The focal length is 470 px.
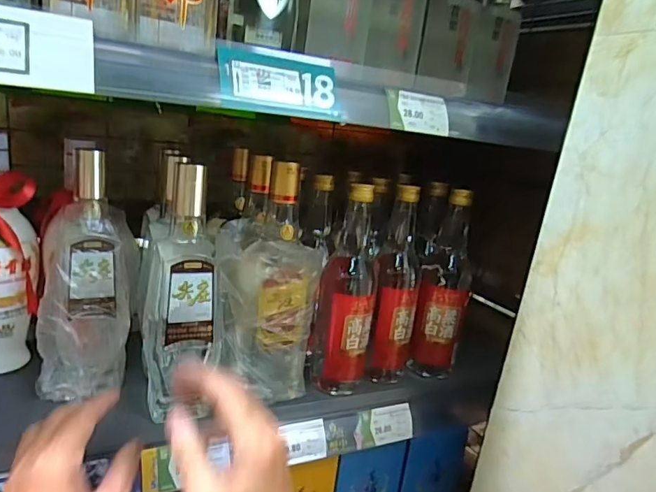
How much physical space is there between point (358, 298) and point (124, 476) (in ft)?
0.957

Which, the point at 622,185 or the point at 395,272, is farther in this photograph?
the point at 395,272

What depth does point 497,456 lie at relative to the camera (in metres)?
0.536

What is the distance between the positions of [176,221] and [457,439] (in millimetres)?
491

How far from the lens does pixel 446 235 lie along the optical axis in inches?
24.15

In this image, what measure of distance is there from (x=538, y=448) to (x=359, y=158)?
58.3 cm

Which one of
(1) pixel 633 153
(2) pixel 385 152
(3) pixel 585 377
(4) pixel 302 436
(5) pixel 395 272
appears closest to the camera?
(1) pixel 633 153

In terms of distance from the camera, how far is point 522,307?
506 millimetres

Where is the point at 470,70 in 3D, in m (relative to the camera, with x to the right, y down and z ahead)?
(0.164, -0.203, 0.561)

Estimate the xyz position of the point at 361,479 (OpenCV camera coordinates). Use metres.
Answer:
(0.041, 0.296, 0.600)

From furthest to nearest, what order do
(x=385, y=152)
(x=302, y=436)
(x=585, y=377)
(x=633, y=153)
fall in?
(x=385, y=152) > (x=302, y=436) > (x=585, y=377) > (x=633, y=153)

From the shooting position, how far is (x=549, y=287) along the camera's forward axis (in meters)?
0.480

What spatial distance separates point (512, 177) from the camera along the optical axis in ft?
2.558

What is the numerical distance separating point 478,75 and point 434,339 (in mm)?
329

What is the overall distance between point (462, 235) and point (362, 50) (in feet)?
0.834

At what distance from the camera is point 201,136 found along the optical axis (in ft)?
2.467

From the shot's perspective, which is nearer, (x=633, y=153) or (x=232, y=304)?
(x=633, y=153)

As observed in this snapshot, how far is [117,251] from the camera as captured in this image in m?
0.469

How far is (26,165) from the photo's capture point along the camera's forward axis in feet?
2.078

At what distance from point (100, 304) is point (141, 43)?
256mm

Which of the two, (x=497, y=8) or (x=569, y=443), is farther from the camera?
(x=497, y=8)

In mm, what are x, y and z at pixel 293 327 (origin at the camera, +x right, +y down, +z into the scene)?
(-38, 89, 513)

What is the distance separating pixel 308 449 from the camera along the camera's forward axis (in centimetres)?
50.6
